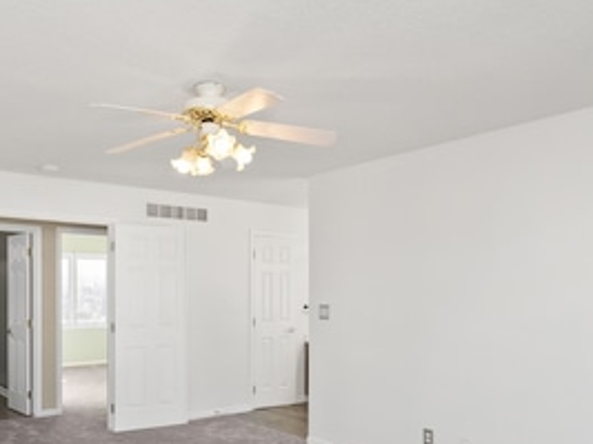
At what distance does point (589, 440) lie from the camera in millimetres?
3581

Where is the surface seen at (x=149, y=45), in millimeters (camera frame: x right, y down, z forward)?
(-665, -765, 2730)

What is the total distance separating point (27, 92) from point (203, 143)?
1182 mm

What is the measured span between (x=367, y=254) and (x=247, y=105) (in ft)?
8.57

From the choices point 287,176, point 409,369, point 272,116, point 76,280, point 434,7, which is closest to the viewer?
point 434,7

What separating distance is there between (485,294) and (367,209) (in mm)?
1294

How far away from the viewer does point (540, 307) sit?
3.91m

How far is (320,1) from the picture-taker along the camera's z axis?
241cm

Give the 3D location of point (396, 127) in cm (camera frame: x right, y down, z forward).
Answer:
(63, -59, 413)

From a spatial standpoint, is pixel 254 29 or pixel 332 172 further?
pixel 332 172

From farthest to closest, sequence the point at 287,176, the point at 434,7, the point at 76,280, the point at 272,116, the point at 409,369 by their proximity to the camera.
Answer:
the point at 76,280
the point at 287,176
the point at 409,369
the point at 272,116
the point at 434,7

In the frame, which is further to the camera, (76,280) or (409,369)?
(76,280)

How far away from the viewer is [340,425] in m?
5.05

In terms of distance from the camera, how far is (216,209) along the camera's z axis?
6653mm

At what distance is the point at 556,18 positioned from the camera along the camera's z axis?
2.65 m

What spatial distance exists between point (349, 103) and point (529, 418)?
2312 millimetres

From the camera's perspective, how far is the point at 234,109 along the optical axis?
2792mm

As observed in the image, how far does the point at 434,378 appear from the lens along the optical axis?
4424 millimetres

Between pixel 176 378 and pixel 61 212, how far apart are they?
6.72 ft

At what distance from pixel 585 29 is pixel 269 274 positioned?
4.77m

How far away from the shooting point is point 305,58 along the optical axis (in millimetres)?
2939

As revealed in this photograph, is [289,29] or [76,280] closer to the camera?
[289,29]

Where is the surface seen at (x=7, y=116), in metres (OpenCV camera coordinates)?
(-1.82, -0.64, 3.70)
